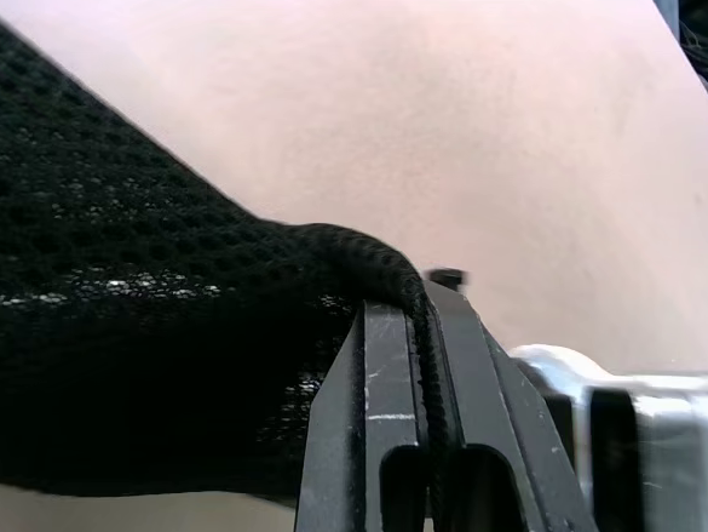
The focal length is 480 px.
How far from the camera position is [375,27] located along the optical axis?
24.5 cm

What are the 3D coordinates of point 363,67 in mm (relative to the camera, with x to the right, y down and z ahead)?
(5, -98, 233)

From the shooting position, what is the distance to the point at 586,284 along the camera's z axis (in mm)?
278

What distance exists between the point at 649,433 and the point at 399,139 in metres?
0.177

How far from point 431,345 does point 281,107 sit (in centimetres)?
16.2

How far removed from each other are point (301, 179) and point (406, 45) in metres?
0.111

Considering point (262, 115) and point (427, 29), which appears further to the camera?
point (427, 29)

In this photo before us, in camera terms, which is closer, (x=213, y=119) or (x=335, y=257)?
(x=335, y=257)

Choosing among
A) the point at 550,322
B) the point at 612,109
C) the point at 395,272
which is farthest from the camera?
the point at 612,109

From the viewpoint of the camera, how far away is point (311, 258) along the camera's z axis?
0.288 feet

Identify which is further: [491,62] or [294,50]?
[491,62]

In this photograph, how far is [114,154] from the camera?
8.2cm

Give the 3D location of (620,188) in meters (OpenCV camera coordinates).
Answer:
(0.186, -0.054, 0.327)

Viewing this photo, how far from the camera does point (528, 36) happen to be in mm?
319

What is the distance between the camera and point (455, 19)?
0.924ft

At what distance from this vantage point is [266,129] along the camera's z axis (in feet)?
0.643

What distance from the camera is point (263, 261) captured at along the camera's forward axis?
3.30 inches

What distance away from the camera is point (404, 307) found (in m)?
0.074

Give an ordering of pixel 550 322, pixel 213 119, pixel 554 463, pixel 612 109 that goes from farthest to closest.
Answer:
pixel 612 109 > pixel 550 322 > pixel 213 119 > pixel 554 463

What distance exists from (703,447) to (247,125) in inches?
6.93

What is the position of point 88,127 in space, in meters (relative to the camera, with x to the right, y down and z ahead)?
(-0.046, -0.024, 0.083)

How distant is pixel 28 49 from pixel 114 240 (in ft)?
0.151

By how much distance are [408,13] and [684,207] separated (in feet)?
0.887
